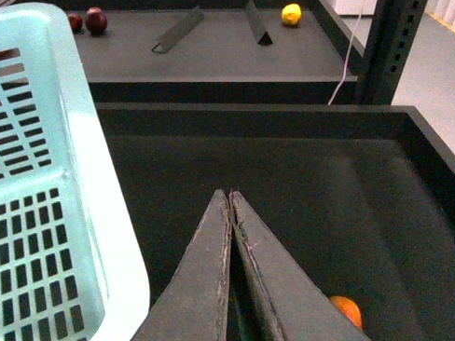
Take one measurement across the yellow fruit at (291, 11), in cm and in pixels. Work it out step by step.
Physical size ≈ 7.8 cm
Edge pixels: (291, 3), (291, 26)
Apparent size = 26 - 3 = 23 px
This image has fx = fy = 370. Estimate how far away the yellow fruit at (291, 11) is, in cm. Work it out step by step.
Distance from the camera = focal length · physical size / apparent size = 370 · 7.8 / 23 = 125.5 cm
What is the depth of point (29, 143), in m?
0.354
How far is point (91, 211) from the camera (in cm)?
16.8
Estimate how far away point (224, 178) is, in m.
0.670
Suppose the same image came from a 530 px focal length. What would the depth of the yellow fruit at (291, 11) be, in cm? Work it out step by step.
Distance from the camera = focal length · physical size / apparent size = 530 · 7.8 / 23 = 179.7 cm
